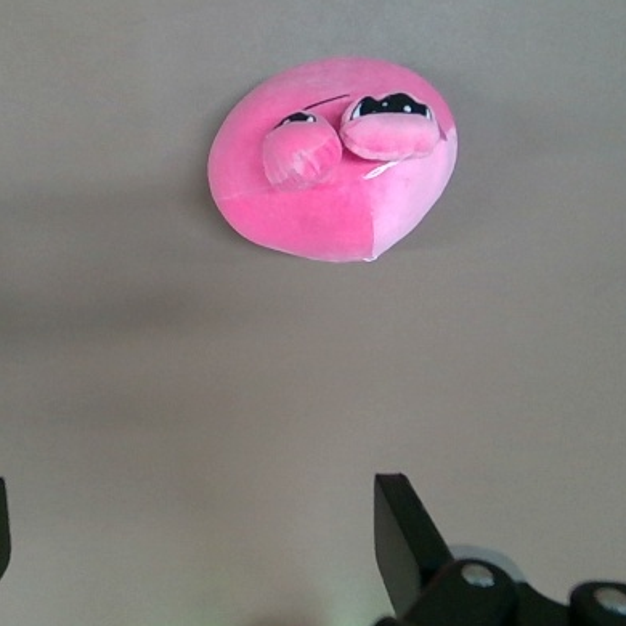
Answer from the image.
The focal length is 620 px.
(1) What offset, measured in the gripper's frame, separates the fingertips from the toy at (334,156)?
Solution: right: 71mm, up: 96mm and forward: 208mm
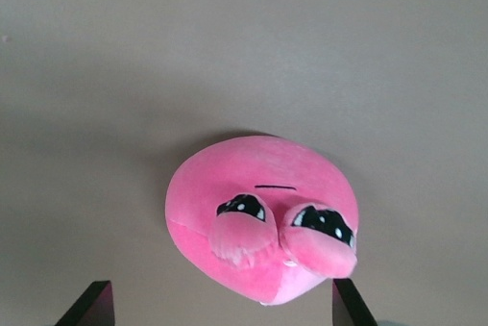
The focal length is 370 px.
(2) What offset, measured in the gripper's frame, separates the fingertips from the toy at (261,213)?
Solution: right: 21mm, up: 7mm and forward: 88mm
